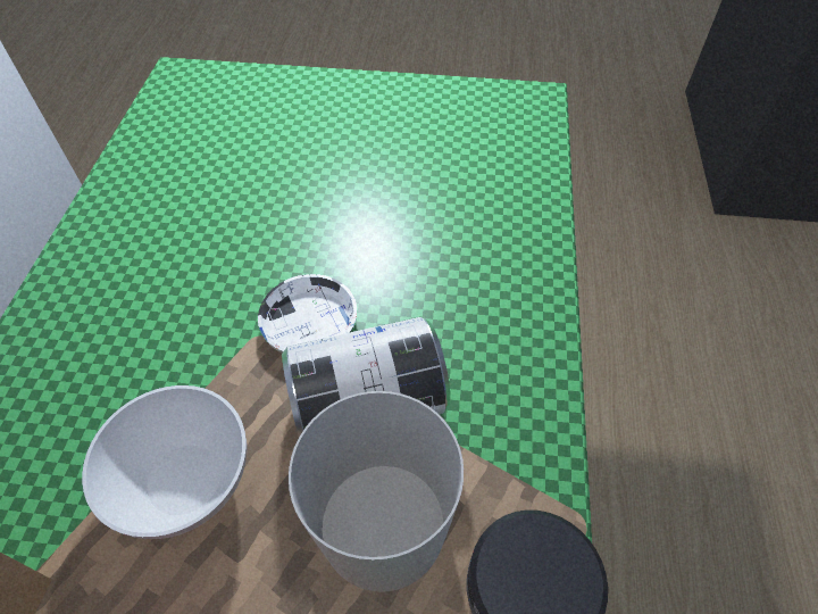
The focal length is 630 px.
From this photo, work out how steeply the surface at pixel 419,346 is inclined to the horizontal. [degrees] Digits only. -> 6
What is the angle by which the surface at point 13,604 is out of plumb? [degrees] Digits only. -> 0
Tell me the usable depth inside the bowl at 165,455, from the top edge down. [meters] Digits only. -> 0.04
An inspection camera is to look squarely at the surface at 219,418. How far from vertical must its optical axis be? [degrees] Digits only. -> 61
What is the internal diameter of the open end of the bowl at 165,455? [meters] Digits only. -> 0.10
